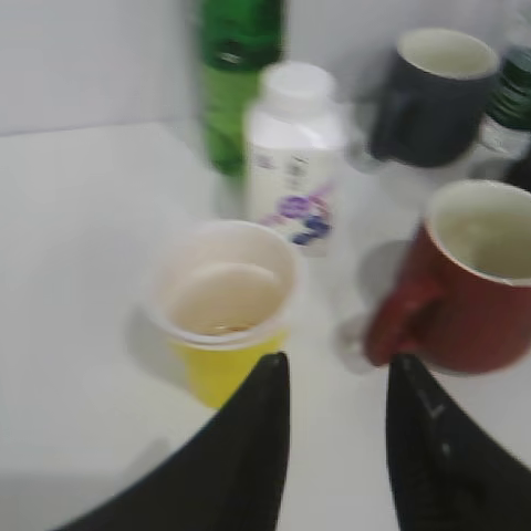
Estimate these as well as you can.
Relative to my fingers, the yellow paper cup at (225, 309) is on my left.
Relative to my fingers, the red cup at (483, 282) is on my right.
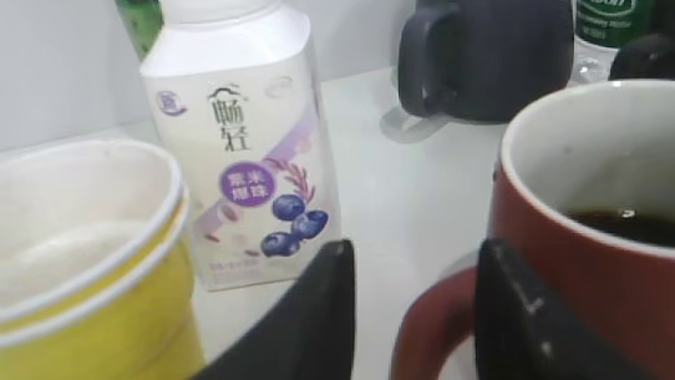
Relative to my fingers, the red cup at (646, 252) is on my right.
